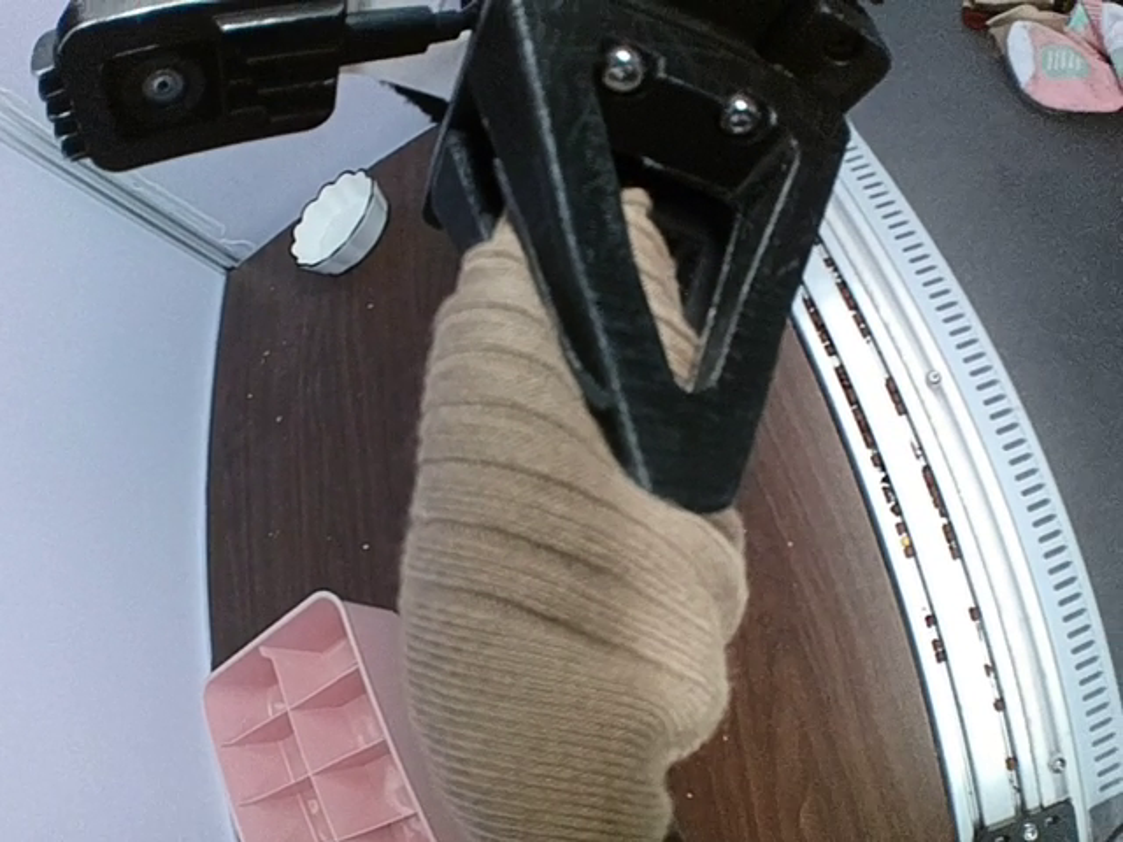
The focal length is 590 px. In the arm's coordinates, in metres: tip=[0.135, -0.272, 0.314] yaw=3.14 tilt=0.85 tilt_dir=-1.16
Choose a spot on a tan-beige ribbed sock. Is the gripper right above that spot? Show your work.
Tan-beige ribbed sock: pixel (574, 604)
Spot straight below the gripper: (583, 745)
Gap right in the image: about 0.016 m
Gap up in the image: about 0.023 m
Image right, in the arm's axes = (cos(yaw), sin(yaw)) = (cos(3.14), sin(3.14)) = (-1.000, 0.002)
Image up, in the arm's axes = (-sin(yaw), cos(yaw)) = (-0.002, -1.000)
Move = gap right * image right + gap up * image up = 0.016 * (-1.000, 0.002) + 0.023 * (-0.002, -1.000) = (-0.016, -0.023) m
Goal = tip + move = (0.135, -0.272) + (-0.016, -0.023) = (0.119, -0.295) m
Distance to move = sqrt((-0.016)^2 + (-0.023)^2) = 0.028 m
Lined up (within 0.02 m)? 0.028 >= 0.02, so no
